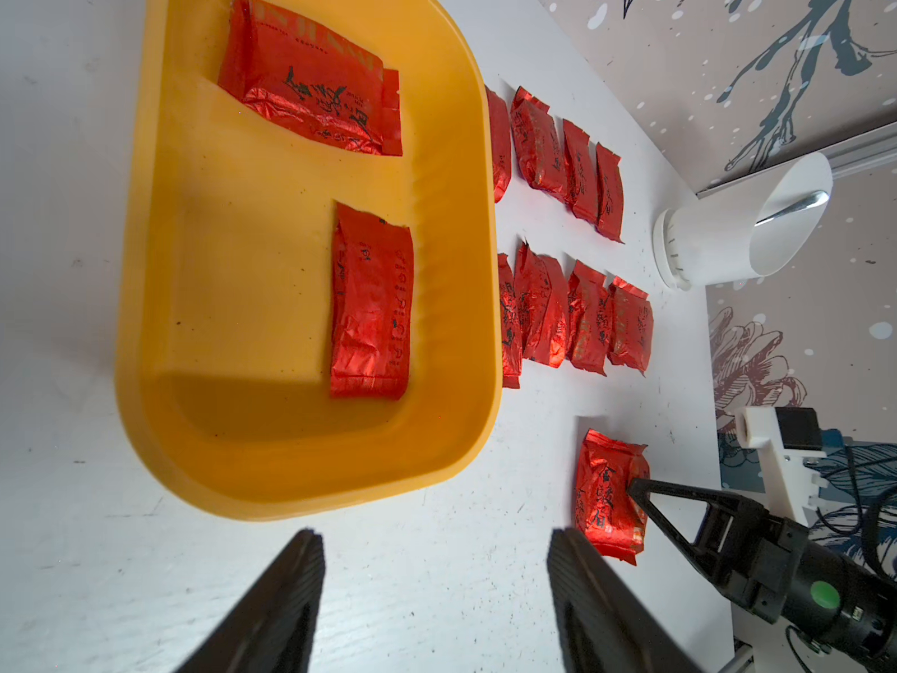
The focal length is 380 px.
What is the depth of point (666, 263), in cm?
53.1
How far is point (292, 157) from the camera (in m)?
0.212
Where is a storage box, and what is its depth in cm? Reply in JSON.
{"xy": [234, 291], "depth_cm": 18.5}
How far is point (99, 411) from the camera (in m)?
0.151
